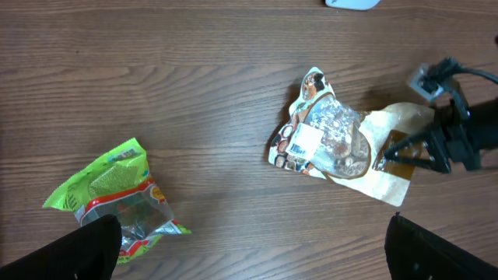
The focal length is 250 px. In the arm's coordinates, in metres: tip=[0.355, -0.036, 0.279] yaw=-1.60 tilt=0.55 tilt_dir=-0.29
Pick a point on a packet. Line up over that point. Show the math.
Packet: pixel (331, 143)
Spot straight below the gripper: (219, 176)
Error right in the image: about 0.158 m
Error up in the image: about 0.050 m
Image right, in the arm's axes = (cos(yaw), sin(yaw)) = (cos(-1.60), sin(-1.60)) = (-0.029, -1.000)
Image up, in the arm's axes = (-sin(yaw), cos(yaw)) = (1.000, -0.029)
Move = error right * image right + error up * image up = 0.158 * (-0.029, -1.000) + 0.050 * (1.000, -0.029) = (0.045, -0.159) m
Target = tip + move = (0.355, -0.036) + (0.045, -0.159) = (0.400, -0.195) m
Distance to move = sqrt(0.045^2 + (-0.159)^2) = 0.165 m
Already lined up (within 0.02 m)? 0.165 >= 0.02, so no
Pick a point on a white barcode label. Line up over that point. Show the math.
White barcode label: pixel (306, 137)
Spot straight below the gripper: (219, 176)
Error right in the image: about 0.122 m
Error up in the image: about 0.058 m
Image right, in the arm's axes = (cos(yaw), sin(yaw)) = (cos(-1.60), sin(-1.60)) = (-0.029, -1.000)
Image up, in the arm's axes = (-sin(yaw), cos(yaw)) = (1.000, -0.029)
Move = error right * image right + error up * image up = 0.122 * (-0.029, -1.000) + 0.058 * (1.000, -0.029) = (0.054, -0.124) m
Target = tip + move = (0.355, -0.036) + (0.054, -0.124) = (0.409, -0.160) m
Distance to move = sqrt(0.054^2 + (-0.124)^2) = 0.135 m
Already lined up (within 0.02 m)? 0.135 >= 0.02, so no
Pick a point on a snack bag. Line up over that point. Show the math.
Snack bag: pixel (113, 189)
Spot straight below the gripper: (219, 176)
Error right in the image: about -0.131 m
Error up in the image: about -0.013 m
Image right, in the arm's axes = (cos(yaw), sin(yaw)) = (cos(-1.60), sin(-1.60)) = (-0.029, -1.000)
Image up, in the arm's axes = (-sin(yaw), cos(yaw)) = (1.000, -0.029)
Move = error right * image right + error up * image up = -0.131 * (-0.029, -1.000) + (-0.013) * (1.000, -0.029) = (-0.009, 0.131) m
Target = tip + move = (0.355, -0.036) + (-0.009, 0.131) = (0.346, 0.095) m
Distance to move = sqrt((-0.009)^2 + 0.131^2) = 0.131 m
Already lined up (within 0.02 m)? 0.131 >= 0.02, so no
